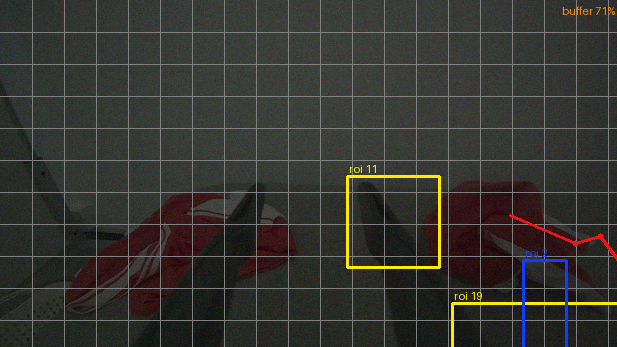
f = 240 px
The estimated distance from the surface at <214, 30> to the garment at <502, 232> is 65.9 centimeters.
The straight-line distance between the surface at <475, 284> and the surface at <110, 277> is 44.6 centimeters.
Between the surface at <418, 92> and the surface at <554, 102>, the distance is 32.7 centimeters.
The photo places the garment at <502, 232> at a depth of 21.8 centimeters.
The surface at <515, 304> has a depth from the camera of 24.2 centimeters.
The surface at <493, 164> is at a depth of 60.6 centimeters.
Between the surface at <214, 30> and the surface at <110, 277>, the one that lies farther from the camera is the surface at <214, 30>.
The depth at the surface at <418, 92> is 55.2 centimeters.
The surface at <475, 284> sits 26.4 centimeters from the camera.
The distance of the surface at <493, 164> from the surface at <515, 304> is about 48.4 centimeters.
